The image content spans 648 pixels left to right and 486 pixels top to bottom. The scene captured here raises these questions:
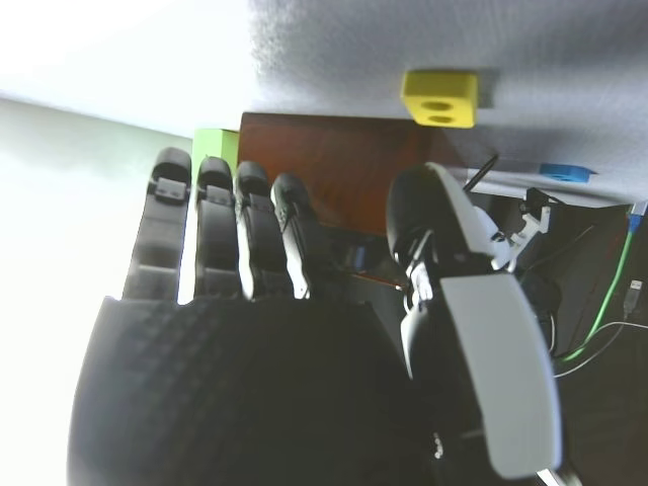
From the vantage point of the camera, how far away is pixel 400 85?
14.7 cm

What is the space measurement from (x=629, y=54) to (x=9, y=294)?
597 millimetres

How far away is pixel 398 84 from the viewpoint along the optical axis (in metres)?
0.146

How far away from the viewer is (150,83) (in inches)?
8.16

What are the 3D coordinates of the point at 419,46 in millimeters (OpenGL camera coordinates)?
(27, 71, -107)

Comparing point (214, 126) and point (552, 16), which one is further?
point (214, 126)

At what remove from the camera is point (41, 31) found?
0.141 metres

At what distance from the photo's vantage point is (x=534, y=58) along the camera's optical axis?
10.2 cm

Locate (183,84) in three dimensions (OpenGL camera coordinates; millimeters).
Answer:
(-91, 110, -200)

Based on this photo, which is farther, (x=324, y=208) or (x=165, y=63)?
(x=324, y=208)

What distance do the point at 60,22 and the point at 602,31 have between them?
187mm

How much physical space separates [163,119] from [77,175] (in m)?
0.175

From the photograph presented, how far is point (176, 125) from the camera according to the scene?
0.381m

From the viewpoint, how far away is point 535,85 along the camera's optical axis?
0.123 metres

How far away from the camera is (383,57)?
120 millimetres

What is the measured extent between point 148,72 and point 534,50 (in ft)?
0.623

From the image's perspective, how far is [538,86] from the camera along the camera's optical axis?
0.123 meters

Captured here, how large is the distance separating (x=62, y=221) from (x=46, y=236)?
27mm

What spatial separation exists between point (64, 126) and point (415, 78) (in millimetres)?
471

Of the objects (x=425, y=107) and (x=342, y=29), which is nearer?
(x=342, y=29)

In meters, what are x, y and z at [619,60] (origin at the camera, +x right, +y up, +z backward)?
(0.082, 0.060, -0.094)

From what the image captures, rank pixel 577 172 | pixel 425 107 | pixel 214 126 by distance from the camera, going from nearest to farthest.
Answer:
pixel 425 107
pixel 577 172
pixel 214 126

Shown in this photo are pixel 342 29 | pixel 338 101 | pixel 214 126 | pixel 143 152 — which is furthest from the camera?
pixel 143 152
